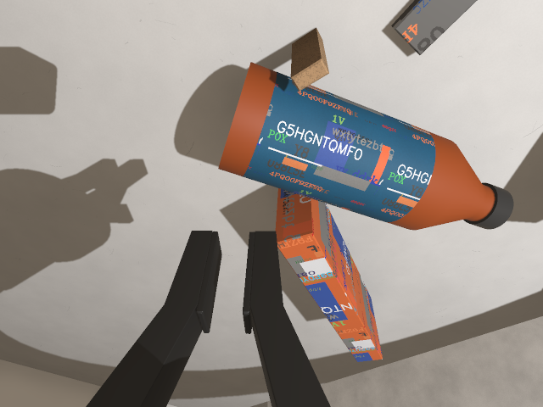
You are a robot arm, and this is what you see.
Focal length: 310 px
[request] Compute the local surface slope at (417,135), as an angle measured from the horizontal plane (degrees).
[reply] 82
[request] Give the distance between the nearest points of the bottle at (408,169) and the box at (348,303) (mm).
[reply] 5
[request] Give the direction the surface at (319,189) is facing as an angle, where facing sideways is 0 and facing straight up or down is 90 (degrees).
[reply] 74
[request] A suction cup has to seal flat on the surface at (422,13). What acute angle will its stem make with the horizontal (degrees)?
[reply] 90
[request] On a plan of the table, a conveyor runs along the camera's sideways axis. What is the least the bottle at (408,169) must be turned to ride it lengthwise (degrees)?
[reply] 20
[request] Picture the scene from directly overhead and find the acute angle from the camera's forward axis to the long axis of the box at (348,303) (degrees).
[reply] 29
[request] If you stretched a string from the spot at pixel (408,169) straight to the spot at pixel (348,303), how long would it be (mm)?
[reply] 124
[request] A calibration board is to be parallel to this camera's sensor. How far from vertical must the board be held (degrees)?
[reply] 47
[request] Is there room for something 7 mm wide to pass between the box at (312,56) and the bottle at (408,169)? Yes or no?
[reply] No.
